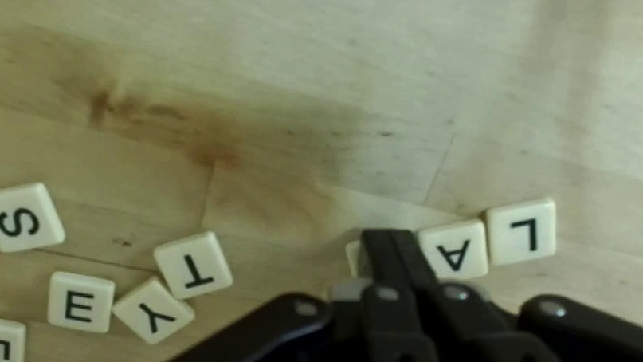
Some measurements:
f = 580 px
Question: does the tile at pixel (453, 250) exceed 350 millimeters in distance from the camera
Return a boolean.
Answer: False

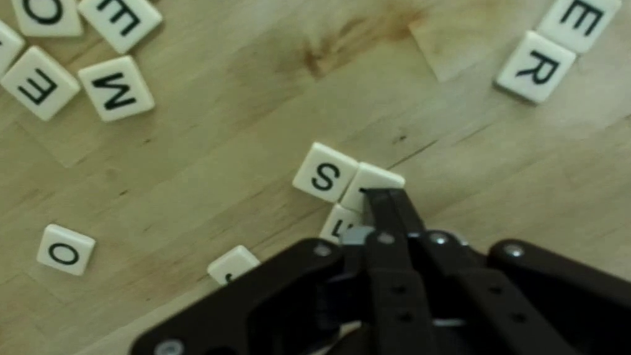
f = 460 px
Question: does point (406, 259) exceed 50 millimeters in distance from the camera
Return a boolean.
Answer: True

